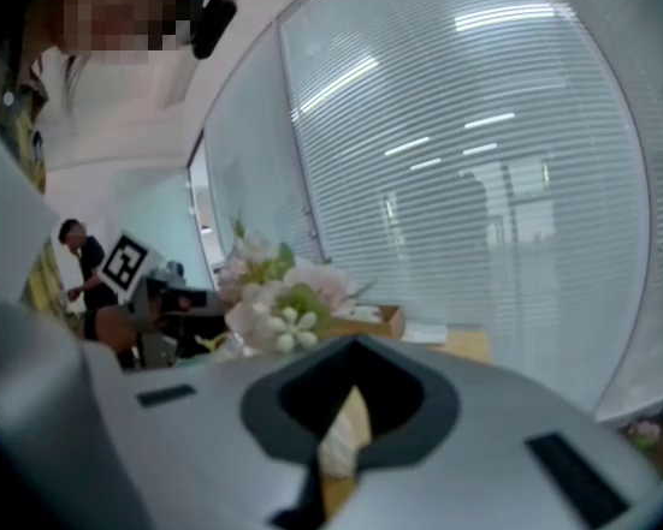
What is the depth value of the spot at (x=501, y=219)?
Approximately 324 mm.

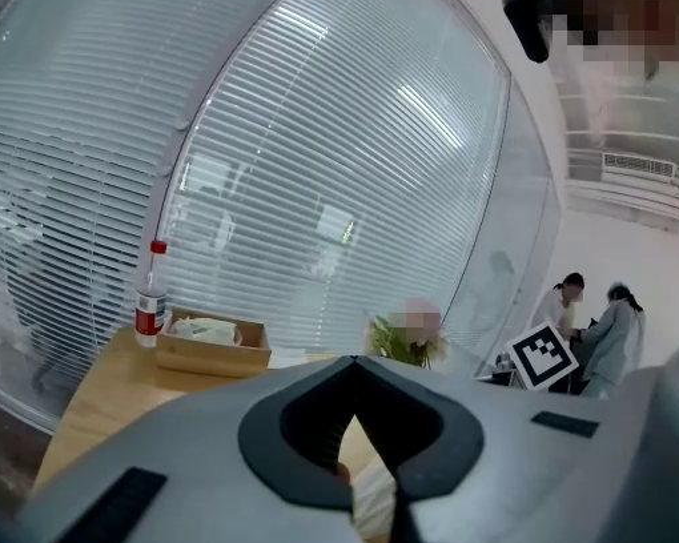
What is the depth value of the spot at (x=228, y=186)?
Approximately 395 mm.

